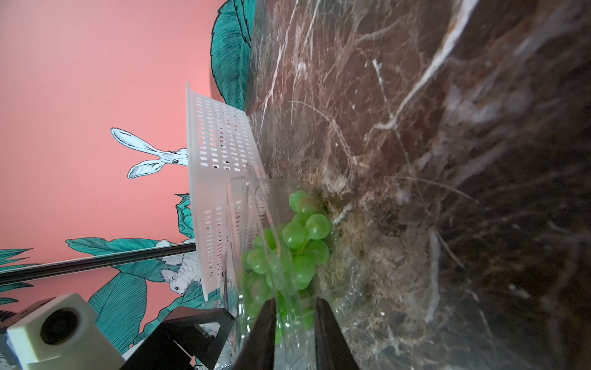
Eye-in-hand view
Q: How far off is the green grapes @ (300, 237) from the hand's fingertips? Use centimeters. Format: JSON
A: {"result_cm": 6.3}
